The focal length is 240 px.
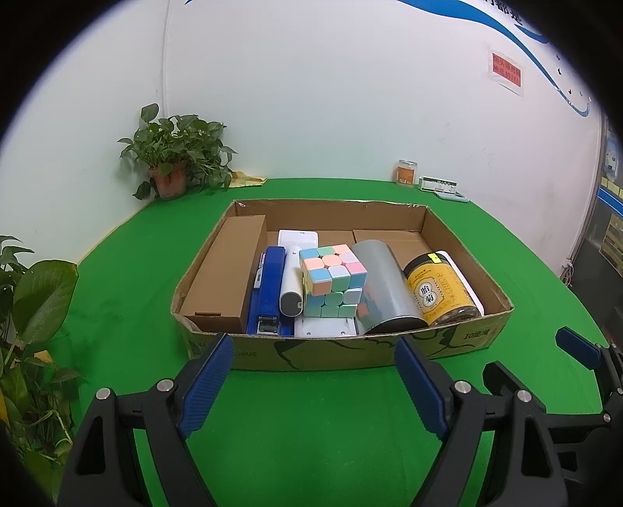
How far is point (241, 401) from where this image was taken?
23.5 cm

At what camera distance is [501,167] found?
874 mm

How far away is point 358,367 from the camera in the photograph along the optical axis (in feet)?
0.859

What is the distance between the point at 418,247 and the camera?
475 millimetres

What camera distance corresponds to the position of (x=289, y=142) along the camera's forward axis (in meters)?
0.871

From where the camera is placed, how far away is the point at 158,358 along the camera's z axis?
279 mm

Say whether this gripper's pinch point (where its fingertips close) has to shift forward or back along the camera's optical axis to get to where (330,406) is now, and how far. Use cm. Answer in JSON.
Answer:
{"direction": "forward", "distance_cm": 9.8}

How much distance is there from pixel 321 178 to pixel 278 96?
395 millimetres

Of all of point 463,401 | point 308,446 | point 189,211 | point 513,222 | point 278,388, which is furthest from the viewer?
point 513,222

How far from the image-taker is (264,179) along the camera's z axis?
943mm

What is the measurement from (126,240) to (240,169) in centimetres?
55.9

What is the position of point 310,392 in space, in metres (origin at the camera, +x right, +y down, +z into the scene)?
(-0.002, 0.141, 0.247)

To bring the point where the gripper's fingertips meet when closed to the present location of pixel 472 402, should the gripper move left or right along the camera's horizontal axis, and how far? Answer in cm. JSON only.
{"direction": "right", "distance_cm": 5.6}

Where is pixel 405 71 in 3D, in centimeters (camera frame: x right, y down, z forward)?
(37.9, -79.4, 67.4)

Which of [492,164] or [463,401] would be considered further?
[492,164]

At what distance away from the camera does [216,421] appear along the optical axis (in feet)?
0.694

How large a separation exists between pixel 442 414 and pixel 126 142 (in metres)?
1.052

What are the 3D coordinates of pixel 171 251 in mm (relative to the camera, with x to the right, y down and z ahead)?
(-345, -39, 514)

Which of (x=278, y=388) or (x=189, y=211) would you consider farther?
(x=189, y=211)

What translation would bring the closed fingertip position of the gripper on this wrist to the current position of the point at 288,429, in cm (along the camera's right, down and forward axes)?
(-2.5, 13.3, 7.8)

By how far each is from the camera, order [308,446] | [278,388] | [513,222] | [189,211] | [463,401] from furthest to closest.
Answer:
1. [513,222]
2. [189,211]
3. [278,388]
4. [308,446]
5. [463,401]

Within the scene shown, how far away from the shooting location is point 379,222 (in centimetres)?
52.1

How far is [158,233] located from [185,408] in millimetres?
684

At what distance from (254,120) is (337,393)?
96.0cm

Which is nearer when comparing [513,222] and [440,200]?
[440,200]

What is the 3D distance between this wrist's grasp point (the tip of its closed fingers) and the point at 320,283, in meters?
0.118

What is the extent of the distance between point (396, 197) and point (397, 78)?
520mm
